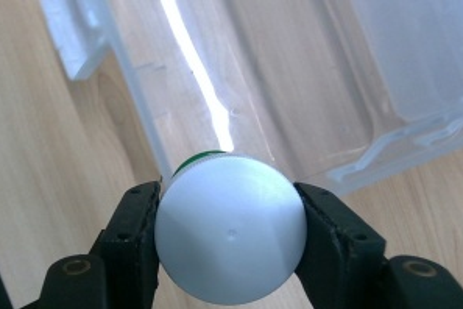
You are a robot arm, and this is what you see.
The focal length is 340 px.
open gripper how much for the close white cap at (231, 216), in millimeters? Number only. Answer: 40
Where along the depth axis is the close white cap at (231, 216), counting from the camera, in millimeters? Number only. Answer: 88
